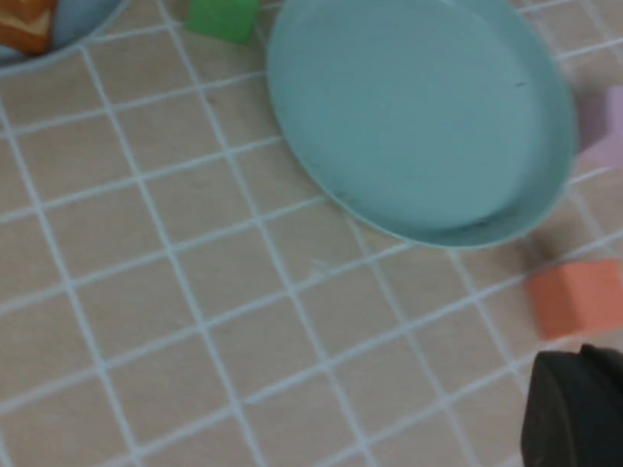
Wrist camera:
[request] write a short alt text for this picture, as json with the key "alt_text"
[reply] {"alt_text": "a pale teal plate and a few colored blocks on a beige surface with white grid lines"}
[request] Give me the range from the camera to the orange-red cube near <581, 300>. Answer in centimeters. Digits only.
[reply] 34.9
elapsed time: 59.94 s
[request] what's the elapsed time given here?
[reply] 59.94 seconds
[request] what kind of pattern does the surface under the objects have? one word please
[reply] grid
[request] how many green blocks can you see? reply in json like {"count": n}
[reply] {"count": 1}
